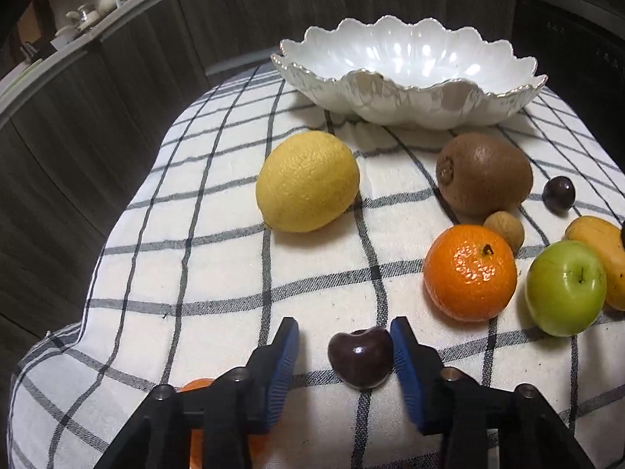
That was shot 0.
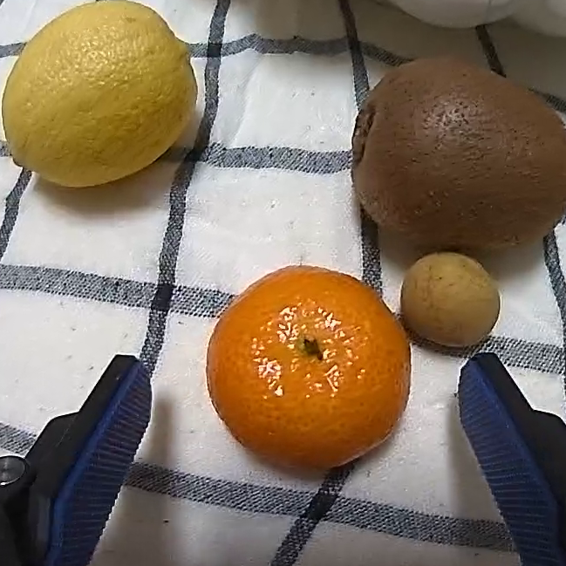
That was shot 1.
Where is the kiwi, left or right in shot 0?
right
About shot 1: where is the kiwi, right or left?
right
